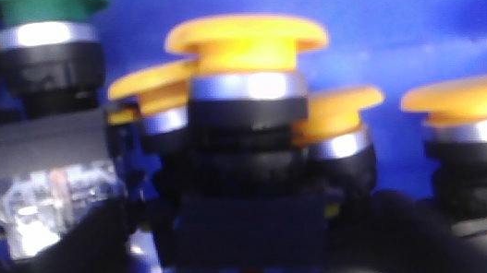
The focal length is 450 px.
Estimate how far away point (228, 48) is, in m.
0.096
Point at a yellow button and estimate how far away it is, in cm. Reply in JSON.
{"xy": [480, 98], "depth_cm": 12.0}
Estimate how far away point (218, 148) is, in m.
0.099
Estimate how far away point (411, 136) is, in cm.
15.4
